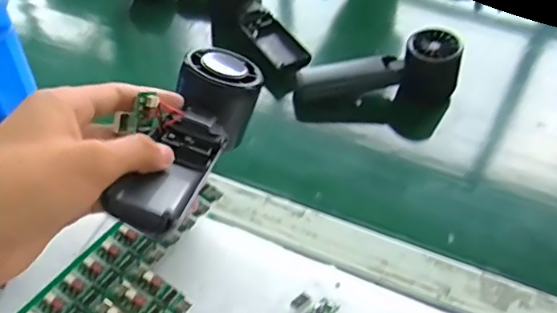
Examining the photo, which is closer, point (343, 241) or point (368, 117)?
point (343, 241)

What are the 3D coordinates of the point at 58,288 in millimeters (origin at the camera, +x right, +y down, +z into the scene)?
(-141, 85, 346)

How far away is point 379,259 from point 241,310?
12.6cm

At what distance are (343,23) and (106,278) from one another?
37.09 inches

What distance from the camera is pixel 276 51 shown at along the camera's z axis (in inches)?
23.12

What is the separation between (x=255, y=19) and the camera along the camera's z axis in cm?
60.8

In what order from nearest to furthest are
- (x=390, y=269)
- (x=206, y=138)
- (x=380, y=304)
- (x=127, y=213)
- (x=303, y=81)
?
(x=127, y=213), (x=206, y=138), (x=380, y=304), (x=390, y=269), (x=303, y=81)

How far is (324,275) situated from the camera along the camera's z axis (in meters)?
0.381

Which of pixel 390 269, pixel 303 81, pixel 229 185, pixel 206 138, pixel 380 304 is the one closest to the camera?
pixel 206 138

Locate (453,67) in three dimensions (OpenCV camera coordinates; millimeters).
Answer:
(176, -89, 543)

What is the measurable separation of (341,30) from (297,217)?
0.813 meters

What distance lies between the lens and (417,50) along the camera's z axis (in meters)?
0.531

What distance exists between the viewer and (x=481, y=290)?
0.414 m

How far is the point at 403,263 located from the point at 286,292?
0.108m

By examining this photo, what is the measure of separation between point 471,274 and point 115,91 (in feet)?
0.970

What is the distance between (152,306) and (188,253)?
45 millimetres

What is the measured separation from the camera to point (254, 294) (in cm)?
36.6

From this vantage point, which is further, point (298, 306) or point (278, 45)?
point (278, 45)

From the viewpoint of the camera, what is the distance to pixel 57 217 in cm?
24.8

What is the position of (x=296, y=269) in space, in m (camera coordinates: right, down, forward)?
(0.013, 0.079, 0.380)

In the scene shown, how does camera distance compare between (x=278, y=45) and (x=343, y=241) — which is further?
(x=278, y=45)

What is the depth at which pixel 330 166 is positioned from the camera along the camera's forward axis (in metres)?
0.512

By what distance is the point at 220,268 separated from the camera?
373mm
